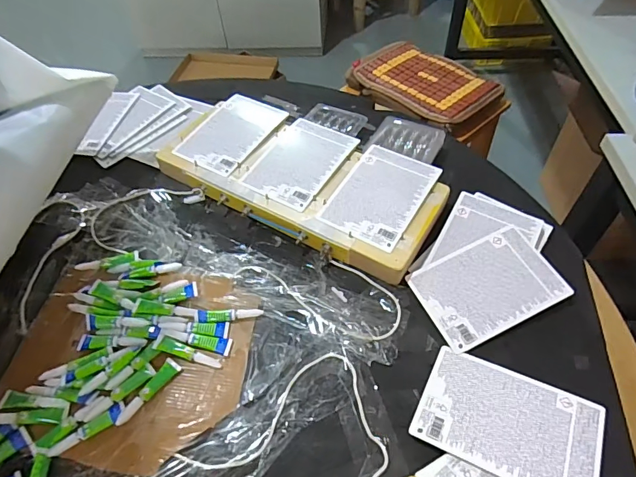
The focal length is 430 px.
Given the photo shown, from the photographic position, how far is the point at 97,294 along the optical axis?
0.55 metres

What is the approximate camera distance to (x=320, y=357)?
50.6cm

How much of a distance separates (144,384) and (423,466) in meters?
0.31

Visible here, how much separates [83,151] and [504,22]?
2063mm

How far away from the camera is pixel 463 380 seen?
1.566 feet

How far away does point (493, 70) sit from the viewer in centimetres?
224.9

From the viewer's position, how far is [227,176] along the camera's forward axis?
0.64m

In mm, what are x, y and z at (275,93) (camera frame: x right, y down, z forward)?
(-83, -282, 841)

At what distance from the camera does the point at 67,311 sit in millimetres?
549

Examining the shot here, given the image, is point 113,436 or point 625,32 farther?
point 625,32

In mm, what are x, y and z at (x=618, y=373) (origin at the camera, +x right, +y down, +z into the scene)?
(338, 153, 486)

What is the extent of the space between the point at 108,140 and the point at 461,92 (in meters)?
0.79

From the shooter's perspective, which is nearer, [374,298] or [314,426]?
[314,426]

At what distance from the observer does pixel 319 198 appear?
1.983 feet

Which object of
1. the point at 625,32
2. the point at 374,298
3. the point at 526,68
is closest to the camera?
the point at 374,298

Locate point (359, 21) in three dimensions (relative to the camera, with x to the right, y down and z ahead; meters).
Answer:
(0.246, -1.273, 2.534)

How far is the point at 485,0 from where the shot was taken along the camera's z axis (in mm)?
2059

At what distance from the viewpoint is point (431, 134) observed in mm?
693

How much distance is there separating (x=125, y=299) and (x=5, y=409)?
0.16m

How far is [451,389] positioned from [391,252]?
17.4cm

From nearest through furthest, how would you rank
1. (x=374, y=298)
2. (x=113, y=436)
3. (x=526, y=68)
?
(x=113, y=436)
(x=374, y=298)
(x=526, y=68)

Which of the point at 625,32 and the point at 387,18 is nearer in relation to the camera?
the point at 625,32

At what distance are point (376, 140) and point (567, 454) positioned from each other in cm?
48.0
